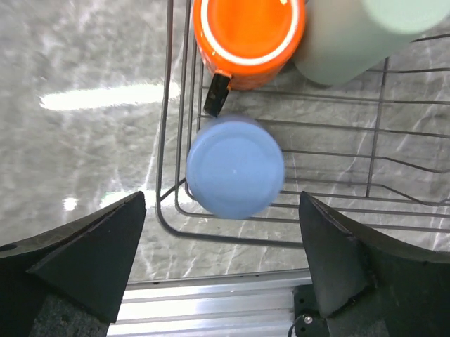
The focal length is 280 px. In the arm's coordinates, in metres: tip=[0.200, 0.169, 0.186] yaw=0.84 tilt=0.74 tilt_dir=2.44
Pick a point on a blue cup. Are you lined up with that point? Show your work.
Blue cup: at (235, 166)
Spot straight below the gripper: (222, 192)
Offset right in the picture ≈ 0.009 m
Offset up in the picture ≈ 0.016 m
Picture right, in the arm's axes = (cos(yaw), sin(yaw)) = (cos(0.84), sin(0.84)) = (0.667, 0.745)
Picture up, in the arm's axes = (-sin(yaw), cos(yaw)) = (-0.745, 0.667)
Move = offset right * picture right + offset up * picture up = 0.009 * (0.667, 0.745) + 0.016 * (-0.745, 0.667) = (-0.006, 0.017) m
New position = tip + move = (0.200, 0.169) + (-0.006, 0.017) = (0.194, 0.186) m
Distance to move = sqrt((-0.006)^2 + 0.017^2) = 0.018 m
Lined up (within 0.02 m)? 0.018 < 0.02, so yes
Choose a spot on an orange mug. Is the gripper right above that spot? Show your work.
Orange mug: at (247, 31)
Spot straight below the gripper: (222, 192)
Offset right in the picture ≈ 0.016 m
Offset up in the picture ≈ 0.108 m
Picture right, in the arm's axes = (cos(yaw), sin(yaw)) = (cos(0.84), sin(0.84)) = (0.667, 0.745)
Picture up, in the arm's axes = (-sin(yaw), cos(yaw)) = (-0.745, 0.667)
Move = offset right * picture right + offset up * picture up = 0.016 * (0.667, 0.745) + 0.108 * (-0.745, 0.667) = (-0.070, 0.084) m
New position = tip + move = (0.200, 0.169) + (-0.070, 0.084) = (0.130, 0.253) m
Distance to move = sqrt((-0.070)^2 + 0.084^2) = 0.109 m
Lined up (within 0.02 m)? 0.109 >= 0.02, so no
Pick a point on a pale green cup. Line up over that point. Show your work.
Pale green cup: at (365, 36)
Spot straight below the gripper: (222, 192)
Offset right in the picture ≈ 0.090 m
Offset up in the picture ≈ 0.097 m
Picture right, in the arm's axes = (cos(yaw), sin(yaw)) = (cos(0.84), sin(0.84)) = (0.667, 0.745)
Picture up, in the arm's axes = (-sin(yaw), cos(yaw)) = (-0.745, 0.667)
Move = offset right * picture right + offset up * picture up = 0.090 * (0.667, 0.745) + 0.097 * (-0.745, 0.667) = (-0.012, 0.132) m
New position = tip + move = (0.200, 0.169) + (-0.012, 0.132) = (0.188, 0.301) m
Distance to move = sqrt((-0.012)^2 + 0.132^2) = 0.133 m
Already lined up (within 0.02 m)? 0.133 >= 0.02, so no
